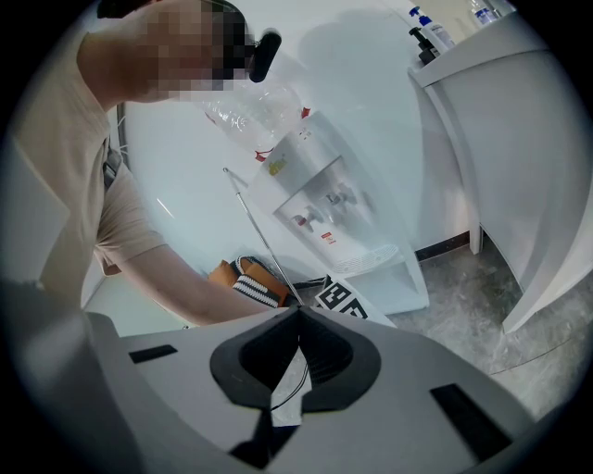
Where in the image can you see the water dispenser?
(324, 199)

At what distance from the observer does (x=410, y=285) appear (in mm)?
543

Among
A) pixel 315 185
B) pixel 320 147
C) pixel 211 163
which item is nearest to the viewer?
pixel 320 147

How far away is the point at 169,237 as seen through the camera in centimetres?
202.2

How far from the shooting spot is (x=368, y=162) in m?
0.459

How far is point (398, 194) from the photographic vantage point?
490mm

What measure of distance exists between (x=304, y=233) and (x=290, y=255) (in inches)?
23.70

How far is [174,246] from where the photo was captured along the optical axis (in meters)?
2.228

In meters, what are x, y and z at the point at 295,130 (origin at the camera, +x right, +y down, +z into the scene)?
(-0.008, -0.212, 0.236)

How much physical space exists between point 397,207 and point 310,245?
1.386 feet

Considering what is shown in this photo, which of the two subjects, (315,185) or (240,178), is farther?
(240,178)

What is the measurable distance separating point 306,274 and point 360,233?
0.813 meters

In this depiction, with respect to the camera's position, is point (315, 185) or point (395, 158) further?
point (395, 158)

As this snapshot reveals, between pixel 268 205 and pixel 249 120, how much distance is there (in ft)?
0.842

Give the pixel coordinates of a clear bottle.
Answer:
(251, 106)

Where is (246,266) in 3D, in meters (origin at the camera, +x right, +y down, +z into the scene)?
(-0.437, 0.233, 1.099)

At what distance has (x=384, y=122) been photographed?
349 millimetres

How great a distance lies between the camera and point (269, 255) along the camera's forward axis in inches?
43.84

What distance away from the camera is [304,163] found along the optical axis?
0.910 feet
